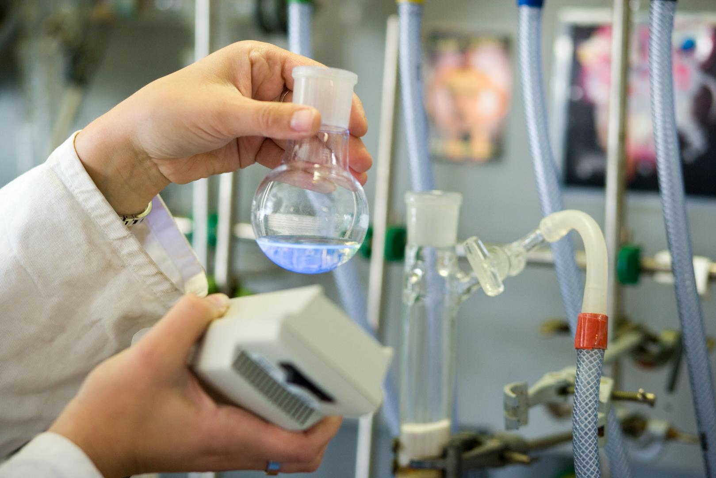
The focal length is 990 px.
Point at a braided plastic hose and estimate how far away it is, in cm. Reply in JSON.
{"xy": [546, 154], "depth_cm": 73.1}
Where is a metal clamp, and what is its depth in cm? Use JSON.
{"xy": [549, 395], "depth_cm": 63.8}
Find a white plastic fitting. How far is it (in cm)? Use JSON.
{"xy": [591, 250], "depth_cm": 57.4}
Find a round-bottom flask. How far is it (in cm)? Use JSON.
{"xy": [314, 186], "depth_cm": 56.2}
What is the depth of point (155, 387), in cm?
48.1
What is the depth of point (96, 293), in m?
0.62
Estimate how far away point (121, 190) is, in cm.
62.8
